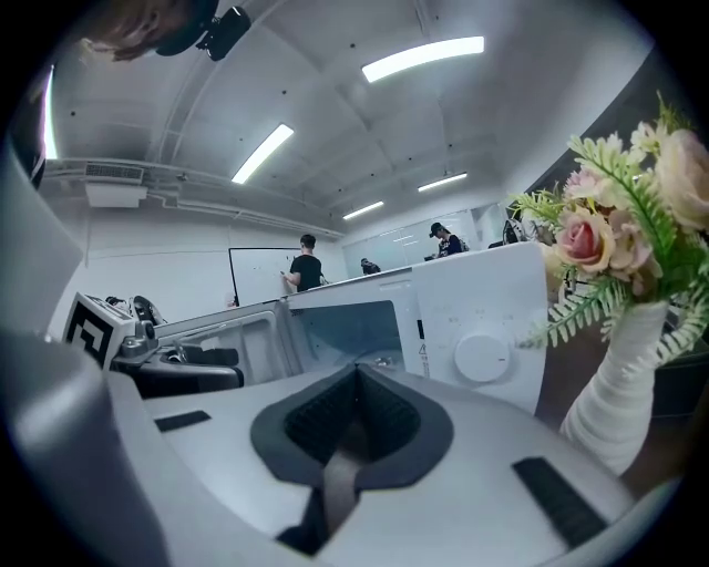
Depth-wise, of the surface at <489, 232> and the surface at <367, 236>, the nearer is the surface at <489, 232>.
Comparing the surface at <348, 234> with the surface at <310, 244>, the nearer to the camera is the surface at <310, 244>.
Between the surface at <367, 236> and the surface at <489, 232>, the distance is 371 cm.
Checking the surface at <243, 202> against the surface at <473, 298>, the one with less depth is the surface at <473, 298>.
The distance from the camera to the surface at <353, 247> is 574 cm.
